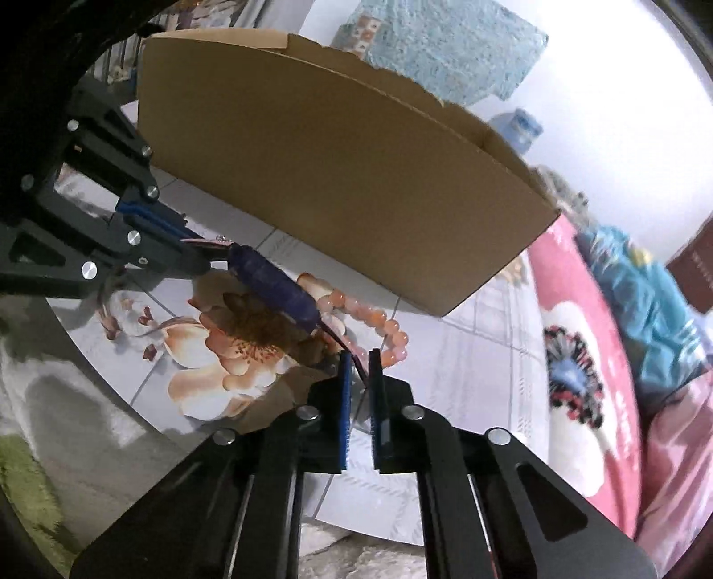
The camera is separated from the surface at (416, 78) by 61.7 in.
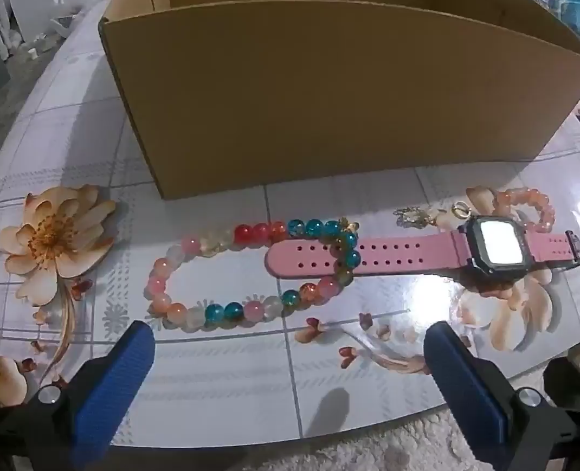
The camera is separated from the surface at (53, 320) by 5.6 in.
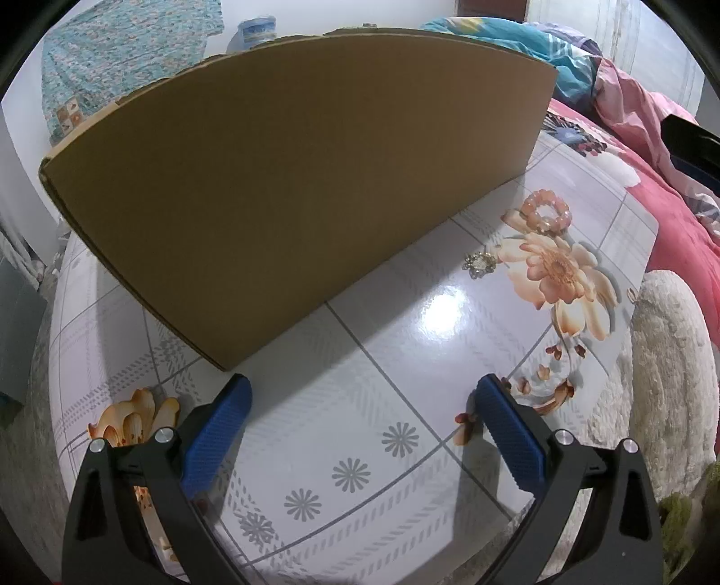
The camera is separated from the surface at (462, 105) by 3.5 in.
